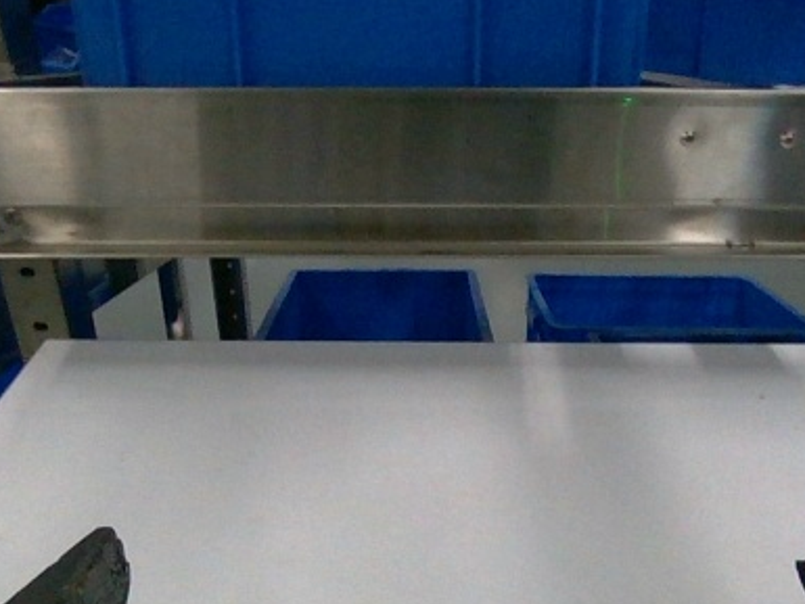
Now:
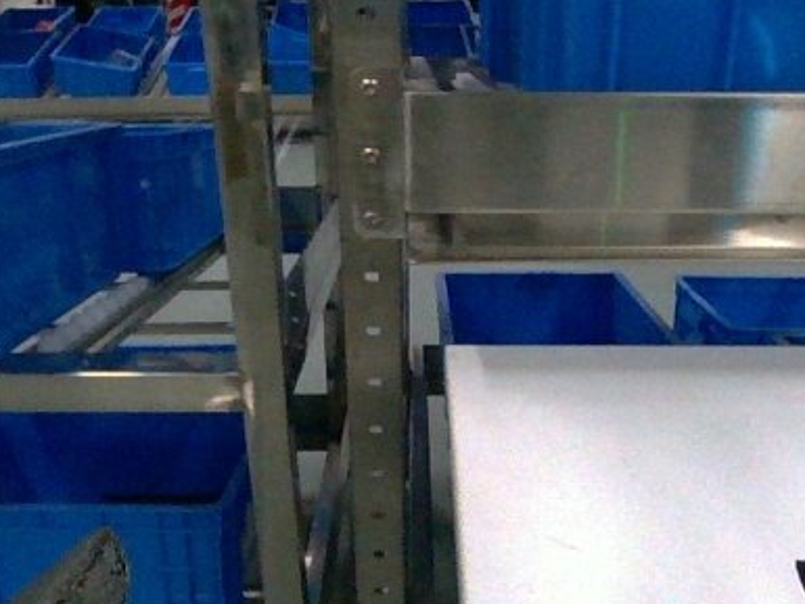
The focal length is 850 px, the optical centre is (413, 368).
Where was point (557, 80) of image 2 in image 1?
[81, 76]
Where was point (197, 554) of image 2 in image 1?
out of view
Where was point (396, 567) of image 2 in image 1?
hidden
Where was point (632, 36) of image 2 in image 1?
[137, 32]
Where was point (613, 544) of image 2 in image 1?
[46, 539]
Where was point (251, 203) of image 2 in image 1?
out of view
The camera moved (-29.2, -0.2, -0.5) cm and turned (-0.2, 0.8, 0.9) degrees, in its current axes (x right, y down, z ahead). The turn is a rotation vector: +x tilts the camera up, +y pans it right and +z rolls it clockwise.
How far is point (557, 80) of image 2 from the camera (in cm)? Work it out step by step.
Same point in image 1: (81, 76)
Lens distortion: small
With the camera's turn undone = (81, 76) rotated by (0.2, -0.8, -0.9) degrees = (62, 76)
Shift in x = 62 - 557 = -495 px
Pixels from centre = 62 - 413 = -351 px
Depth = (focal length * move right - pixels from centre * move ahead) / shift = (850 * (-29.2) - (-351) * (-0.5)) / (-495) = (-24820 - 175.5) / (-495) = -24995.5 / (-495) = 50.5 cm
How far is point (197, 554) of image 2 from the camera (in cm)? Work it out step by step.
Same point in image 1: out of view, so can't triangulate
Estimated depth: about 94.9 cm
